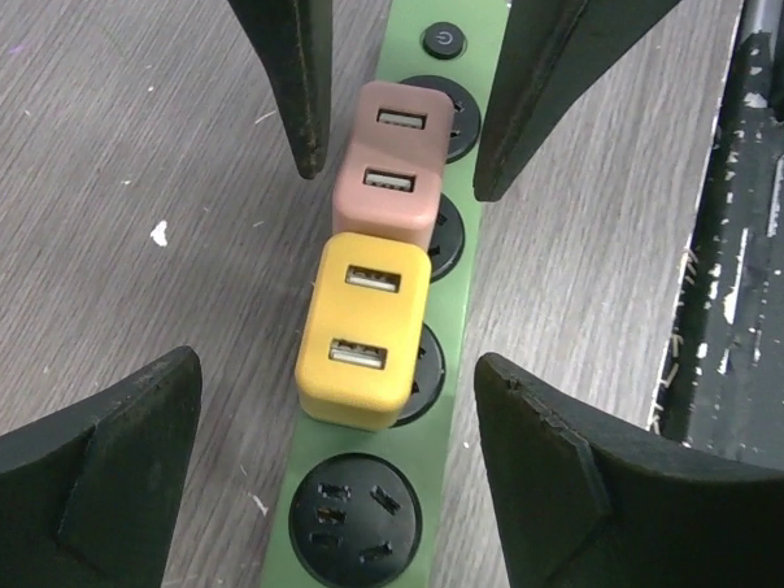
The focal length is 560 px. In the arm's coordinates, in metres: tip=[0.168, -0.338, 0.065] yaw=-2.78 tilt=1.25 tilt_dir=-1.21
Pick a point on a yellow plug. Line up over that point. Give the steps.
Yellow plug: pixel (364, 327)
Where the gripper would land: (337, 365)
Gap right in the image ≈ 0.006 m
Gap up in the image ≈ 0.001 m
Image right, in the arm's axes = (cos(yaw), sin(yaw)) = (cos(-2.78), sin(-2.78)) = (-0.935, -0.354)
Image up, in the arm's axes = (-sin(yaw), cos(yaw)) = (0.354, -0.935)
Move = gap right * image right + gap up * image up = 0.006 * (-0.935, -0.354) + 0.001 * (0.354, -0.935) = (-0.005, -0.003) m
Target = tip + move = (0.168, -0.338) + (-0.005, -0.003) = (0.163, -0.341) m
Distance to move = sqrt((-0.005)^2 + (-0.003)^2) = 0.006 m
Already lined up (within 0.02 m)? 0.006 < 0.02, so yes
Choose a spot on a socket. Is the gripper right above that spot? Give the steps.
Socket: pixel (356, 518)
Where the gripper would land: (337, 365)
Gap right in the image ≈ 0.005 m
Gap up in the image ≈ -0.038 m
Image right, in the arm's axes = (cos(yaw), sin(yaw)) = (cos(-2.78), sin(-2.78)) = (-0.935, -0.354)
Image up, in the arm's axes = (-sin(yaw), cos(yaw)) = (0.354, -0.935)
Move = gap right * image right + gap up * image up = 0.005 * (-0.935, -0.354) + (-0.038) * (0.354, -0.935) = (-0.018, 0.034) m
Target = tip + move = (0.168, -0.338) + (-0.018, 0.034) = (0.150, -0.304) m
Distance to move = sqrt((-0.018)^2 + 0.034^2) = 0.038 m
Lined up (within 0.02 m)? 0.038 >= 0.02, so no
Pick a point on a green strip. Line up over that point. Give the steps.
Green strip: pixel (413, 444)
Where the gripper would land: (337, 365)
Gap right in the image ≈ 0.021 m
Gap up in the image ≈ -0.018 m
Image right, in the arm's axes = (cos(yaw), sin(yaw)) = (cos(-2.78), sin(-2.78)) = (-0.935, -0.354)
Image up, in the arm's axes = (-sin(yaw), cos(yaw)) = (0.354, -0.935)
Move = gap right * image right + gap up * image up = 0.021 * (-0.935, -0.354) + (-0.018) * (0.354, -0.935) = (-0.026, 0.009) m
Target = tip + move = (0.168, -0.338) + (-0.026, 0.009) = (0.142, -0.329) m
Distance to move = sqrt((-0.026)^2 + 0.009^2) = 0.028 m
Already lined up (within 0.02 m)? 0.028 >= 0.02, so no
